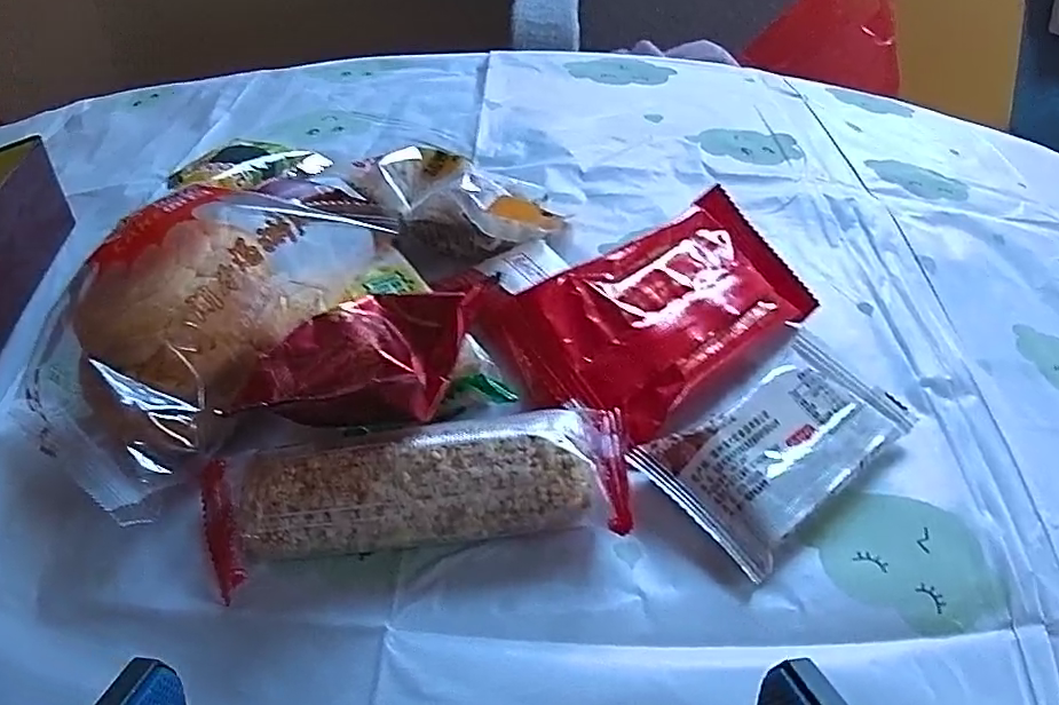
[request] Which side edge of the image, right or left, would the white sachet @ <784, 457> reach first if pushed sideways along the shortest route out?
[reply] Right.
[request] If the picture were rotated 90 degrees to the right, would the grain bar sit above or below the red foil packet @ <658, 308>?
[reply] Above.
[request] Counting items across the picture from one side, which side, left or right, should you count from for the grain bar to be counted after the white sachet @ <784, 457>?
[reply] Right.
